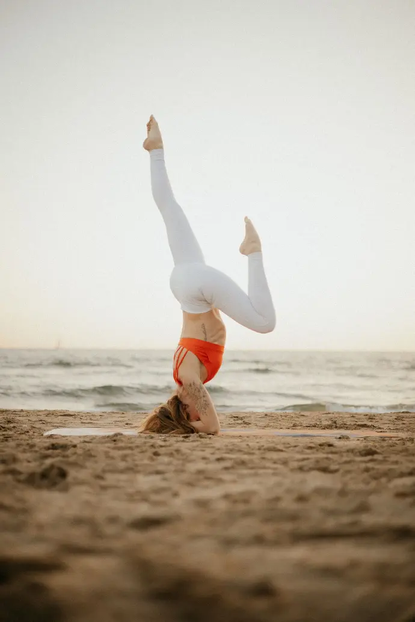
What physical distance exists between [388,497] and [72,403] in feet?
33.1

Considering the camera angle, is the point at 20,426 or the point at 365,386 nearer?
the point at 20,426

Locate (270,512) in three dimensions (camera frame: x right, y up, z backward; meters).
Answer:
(0.17, -0.55, -1.29)

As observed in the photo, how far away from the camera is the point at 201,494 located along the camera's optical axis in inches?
57.4

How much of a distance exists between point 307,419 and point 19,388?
9.55 meters

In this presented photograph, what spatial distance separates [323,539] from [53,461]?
109 centimetres

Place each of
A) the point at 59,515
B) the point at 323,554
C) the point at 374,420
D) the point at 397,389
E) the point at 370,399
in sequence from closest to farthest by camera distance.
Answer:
1. the point at 323,554
2. the point at 59,515
3. the point at 374,420
4. the point at 370,399
5. the point at 397,389

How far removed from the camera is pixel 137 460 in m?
2.00

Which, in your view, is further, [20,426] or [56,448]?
[20,426]

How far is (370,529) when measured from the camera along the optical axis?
119cm

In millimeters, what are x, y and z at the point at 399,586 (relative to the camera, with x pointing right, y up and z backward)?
(370, -530, -914)

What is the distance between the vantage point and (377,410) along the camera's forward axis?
9.87 metres

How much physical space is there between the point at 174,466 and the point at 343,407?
895 cm

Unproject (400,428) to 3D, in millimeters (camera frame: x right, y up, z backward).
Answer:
(1849, -1125, -4555)

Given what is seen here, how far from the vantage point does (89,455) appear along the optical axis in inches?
80.0

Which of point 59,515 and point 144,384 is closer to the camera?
point 59,515

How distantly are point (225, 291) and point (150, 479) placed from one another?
1.95 meters

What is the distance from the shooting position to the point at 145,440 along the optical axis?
2701 mm

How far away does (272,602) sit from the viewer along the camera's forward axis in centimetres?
86

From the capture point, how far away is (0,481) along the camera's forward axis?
1.59 metres

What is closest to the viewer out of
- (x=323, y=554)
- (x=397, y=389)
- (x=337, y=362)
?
(x=323, y=554)

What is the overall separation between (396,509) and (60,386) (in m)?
13.5

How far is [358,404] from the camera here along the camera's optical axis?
468 inches
